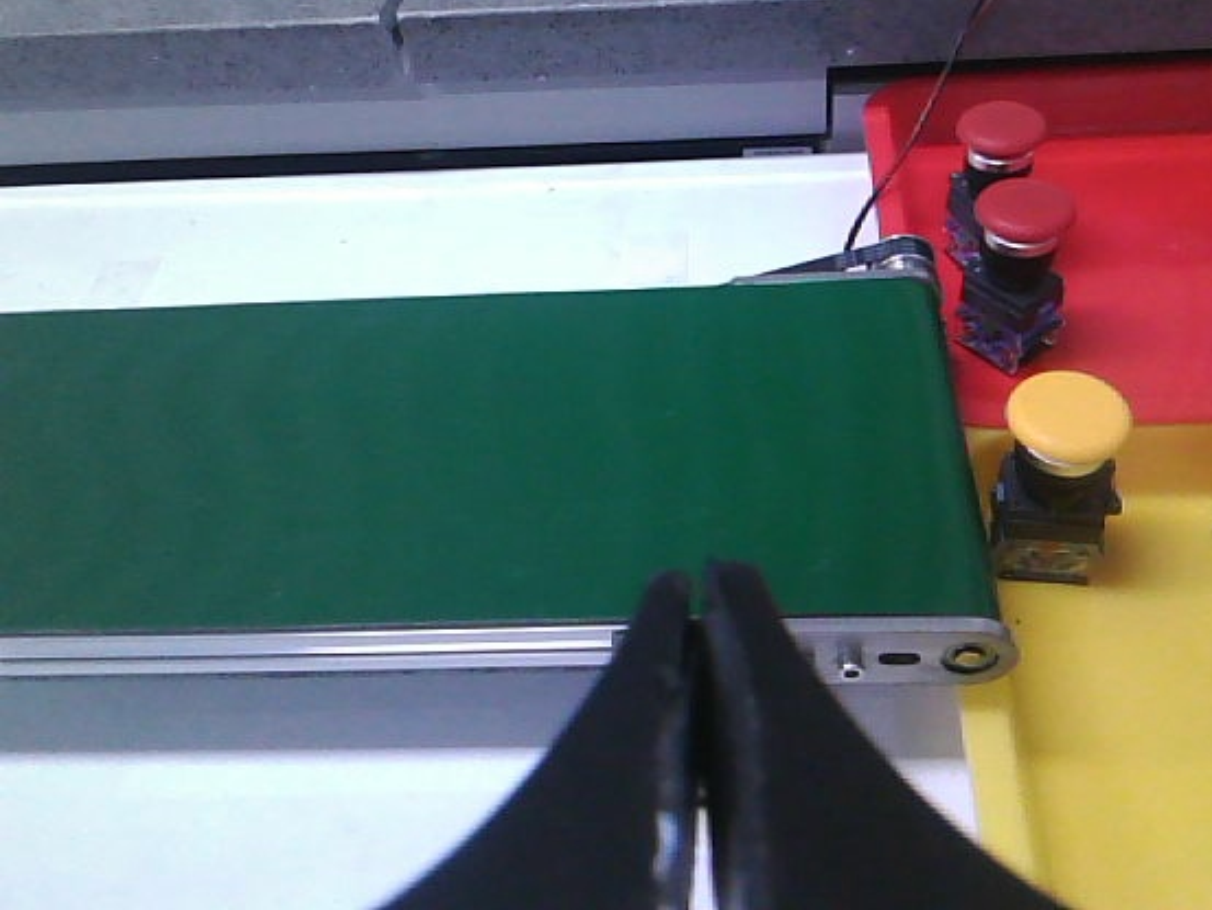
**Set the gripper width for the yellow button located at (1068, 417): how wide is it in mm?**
approx. 36 mm

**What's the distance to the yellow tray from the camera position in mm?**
approx. 339 mm

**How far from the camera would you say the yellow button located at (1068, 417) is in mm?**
approx. 339 mm

